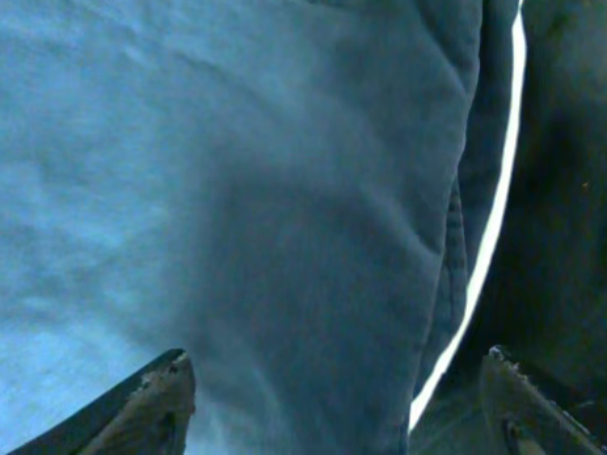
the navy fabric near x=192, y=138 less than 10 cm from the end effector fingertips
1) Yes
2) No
1
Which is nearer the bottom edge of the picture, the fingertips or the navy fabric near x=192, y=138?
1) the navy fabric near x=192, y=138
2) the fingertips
2
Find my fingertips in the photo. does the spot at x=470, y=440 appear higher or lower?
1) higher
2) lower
2
